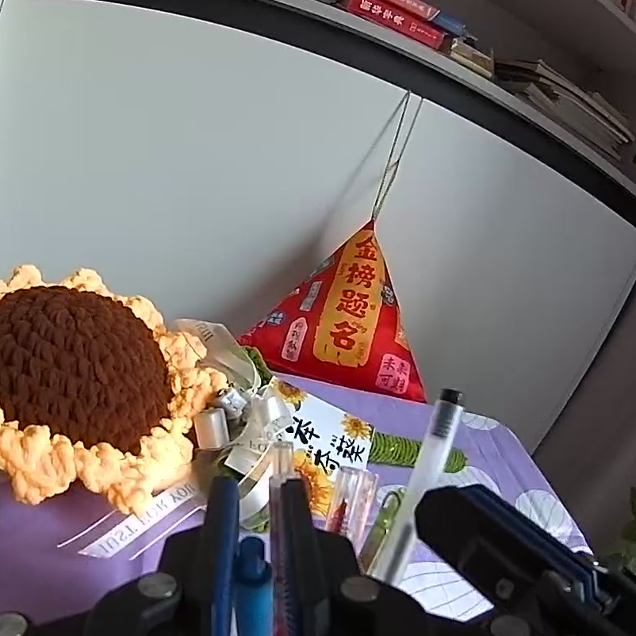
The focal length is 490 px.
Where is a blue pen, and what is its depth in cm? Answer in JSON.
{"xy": [251, 580], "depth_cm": 11.4}
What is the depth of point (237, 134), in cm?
51.4
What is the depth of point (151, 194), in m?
0.539
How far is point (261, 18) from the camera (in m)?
0.455
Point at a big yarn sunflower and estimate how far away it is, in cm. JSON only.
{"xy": [66, 380], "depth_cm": 24.5}
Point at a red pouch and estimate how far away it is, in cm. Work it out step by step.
Position in the image: (335, 330)
Endpoints: (305, 281), (411, 399)
Size in pixels = sqrt((411 - 305)**2 + (399 - 281)**2) = 159 px
Actual size ~ 17.9 cm
Distance = focal length * actual size / size in pixels = 490 * 17.9 / 159 = 55.2 cm
